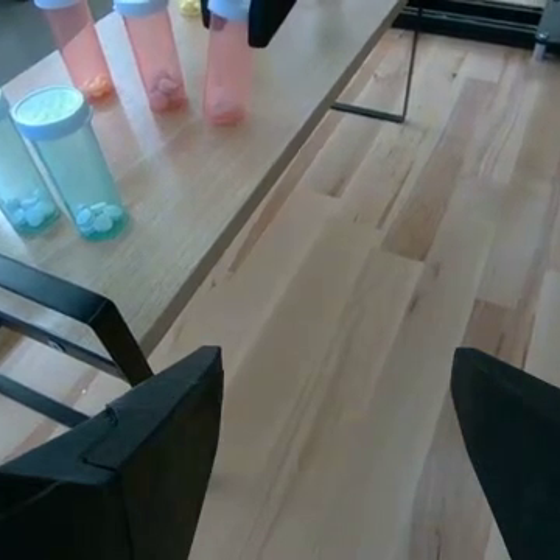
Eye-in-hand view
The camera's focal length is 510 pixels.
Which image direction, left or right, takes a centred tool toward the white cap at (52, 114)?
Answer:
left
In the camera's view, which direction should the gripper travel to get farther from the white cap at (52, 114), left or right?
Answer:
right
